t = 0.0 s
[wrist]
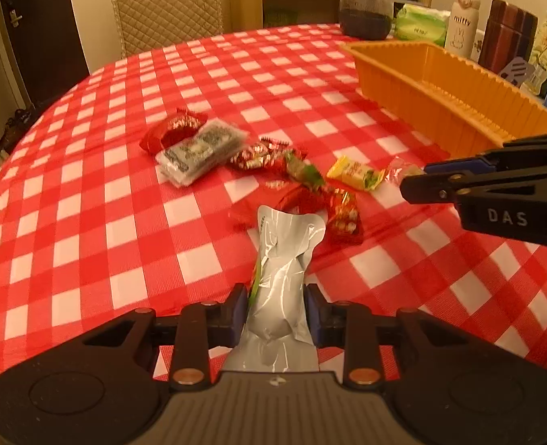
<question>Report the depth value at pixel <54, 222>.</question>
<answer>around 22.9 cm</answer>
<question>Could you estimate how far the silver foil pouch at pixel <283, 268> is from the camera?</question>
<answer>around 15.1 cm</answer>
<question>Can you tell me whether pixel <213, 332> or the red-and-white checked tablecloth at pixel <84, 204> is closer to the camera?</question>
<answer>pixel <213, 332></answer>
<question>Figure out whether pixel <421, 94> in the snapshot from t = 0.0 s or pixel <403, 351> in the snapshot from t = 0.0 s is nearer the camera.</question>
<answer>pixel <403, 351> in the snapshot from t = 0.0 s</answer>
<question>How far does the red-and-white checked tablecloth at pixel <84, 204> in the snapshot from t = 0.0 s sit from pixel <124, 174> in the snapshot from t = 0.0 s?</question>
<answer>around 5.1 cm</answer>
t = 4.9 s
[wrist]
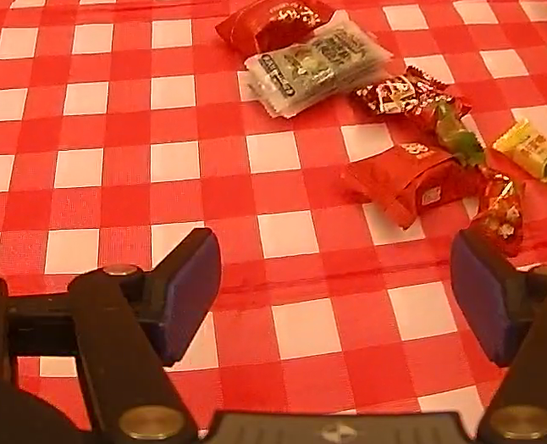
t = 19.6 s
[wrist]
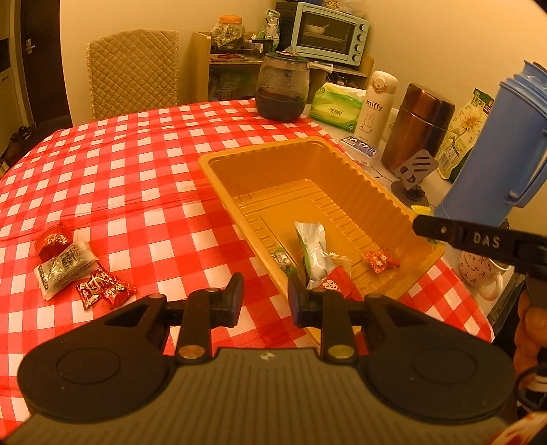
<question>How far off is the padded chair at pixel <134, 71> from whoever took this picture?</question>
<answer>around 88.5 cm</answer>
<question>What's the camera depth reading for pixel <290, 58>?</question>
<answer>around 49.1 cm</answer>
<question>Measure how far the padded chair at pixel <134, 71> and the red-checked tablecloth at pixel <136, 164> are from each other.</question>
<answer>around 81.7 cm</answer>
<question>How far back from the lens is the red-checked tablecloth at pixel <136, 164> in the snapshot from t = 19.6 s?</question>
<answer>around 39.8 cm</answer>
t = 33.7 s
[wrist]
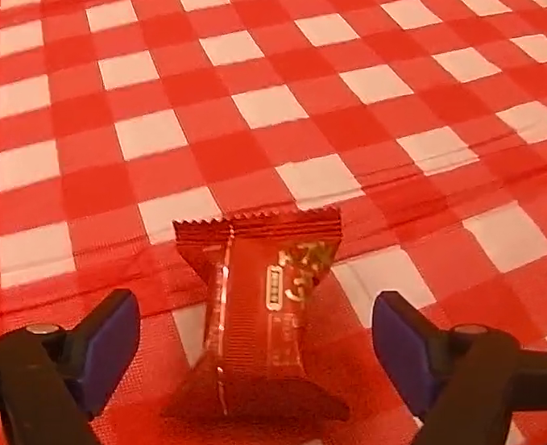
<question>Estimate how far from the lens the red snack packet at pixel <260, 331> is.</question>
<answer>around 14.7 cm</answer>
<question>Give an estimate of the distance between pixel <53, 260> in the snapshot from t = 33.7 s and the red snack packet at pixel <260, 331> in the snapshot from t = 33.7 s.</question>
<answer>around 9.3 cm</answer>
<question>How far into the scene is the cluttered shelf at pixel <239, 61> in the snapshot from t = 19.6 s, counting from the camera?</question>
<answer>around 92.1 cm</answer>
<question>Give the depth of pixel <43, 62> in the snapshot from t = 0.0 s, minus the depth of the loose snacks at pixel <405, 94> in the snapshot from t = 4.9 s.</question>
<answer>156.8 cm</answer>
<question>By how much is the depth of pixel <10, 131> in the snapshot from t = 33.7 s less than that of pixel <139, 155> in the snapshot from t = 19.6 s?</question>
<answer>16.3 cm</answer>
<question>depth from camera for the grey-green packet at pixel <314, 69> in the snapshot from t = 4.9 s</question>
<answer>around 35.9 cm</answer>
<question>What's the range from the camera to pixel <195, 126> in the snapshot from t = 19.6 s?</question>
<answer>around 50.4 cm</answer>
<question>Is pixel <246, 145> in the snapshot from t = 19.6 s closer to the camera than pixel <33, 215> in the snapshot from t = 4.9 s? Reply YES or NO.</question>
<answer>NO</answer>
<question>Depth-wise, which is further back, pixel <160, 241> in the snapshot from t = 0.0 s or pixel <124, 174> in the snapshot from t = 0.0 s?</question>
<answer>pixel <124, 174> in the snapshot from t = 0.0 s</answer>
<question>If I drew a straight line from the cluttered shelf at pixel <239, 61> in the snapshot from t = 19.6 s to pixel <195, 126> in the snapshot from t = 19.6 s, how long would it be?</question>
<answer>around 61.6 cm</answer>
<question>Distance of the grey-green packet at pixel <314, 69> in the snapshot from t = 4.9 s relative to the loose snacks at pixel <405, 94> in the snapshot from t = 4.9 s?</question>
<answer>around 5.5 cm</answer>
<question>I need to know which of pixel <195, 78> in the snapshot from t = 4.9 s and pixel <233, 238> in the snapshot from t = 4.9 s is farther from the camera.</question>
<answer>pixel <195, 78> in the snapshot from t = 4.9 s</answer>
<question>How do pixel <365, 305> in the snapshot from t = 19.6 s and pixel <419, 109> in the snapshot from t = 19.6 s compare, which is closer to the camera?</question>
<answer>pixel <365, 305> in the snapshot from t = 19.6 s</answer>
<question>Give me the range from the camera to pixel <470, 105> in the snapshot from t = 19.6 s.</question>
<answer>around 47.9 cm</answer>
